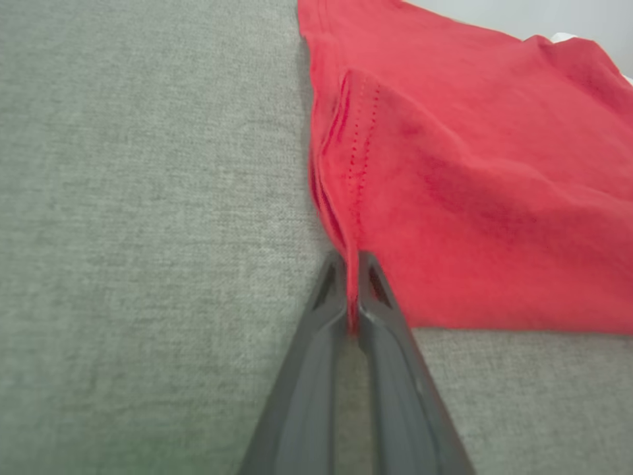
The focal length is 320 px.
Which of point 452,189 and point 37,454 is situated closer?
point 37,454

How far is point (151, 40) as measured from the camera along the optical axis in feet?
0.477

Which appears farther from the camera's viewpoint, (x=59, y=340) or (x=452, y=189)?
(x=452, y=189)

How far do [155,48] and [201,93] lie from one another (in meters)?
0.037

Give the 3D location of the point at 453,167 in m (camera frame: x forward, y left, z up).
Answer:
(0.121, -0.053, 0.027)

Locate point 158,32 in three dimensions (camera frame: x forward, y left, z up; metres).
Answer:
(0.150, 0.072, 0.093)

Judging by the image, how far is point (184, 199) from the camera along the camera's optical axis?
10.2 cm

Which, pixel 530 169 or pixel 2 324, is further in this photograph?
pixel 530 169

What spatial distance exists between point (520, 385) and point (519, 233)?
57 millimetres

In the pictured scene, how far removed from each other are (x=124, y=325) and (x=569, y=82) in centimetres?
29.4

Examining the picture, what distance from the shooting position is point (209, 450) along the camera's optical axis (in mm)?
72

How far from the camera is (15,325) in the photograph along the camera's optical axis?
77 mm

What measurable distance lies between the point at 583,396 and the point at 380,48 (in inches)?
7.63

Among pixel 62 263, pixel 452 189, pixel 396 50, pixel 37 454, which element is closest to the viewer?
pixel 37 454

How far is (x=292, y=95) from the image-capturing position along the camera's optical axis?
0.141 m

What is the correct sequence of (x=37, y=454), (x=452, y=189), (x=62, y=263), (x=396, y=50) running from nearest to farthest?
(x=37, y=454) < (x=62, y=263) < (x=452, y=189) < (x=396, y=50)

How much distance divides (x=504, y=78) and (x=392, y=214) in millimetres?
149

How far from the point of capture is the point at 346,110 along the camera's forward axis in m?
0.130

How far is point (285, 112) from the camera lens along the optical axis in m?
0.134

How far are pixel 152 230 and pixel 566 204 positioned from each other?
0.491 feet

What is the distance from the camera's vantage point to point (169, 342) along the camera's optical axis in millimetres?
81

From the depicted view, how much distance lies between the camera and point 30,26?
0.137 m

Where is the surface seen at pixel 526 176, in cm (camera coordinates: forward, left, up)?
(12.5, -8.6, 2.5)
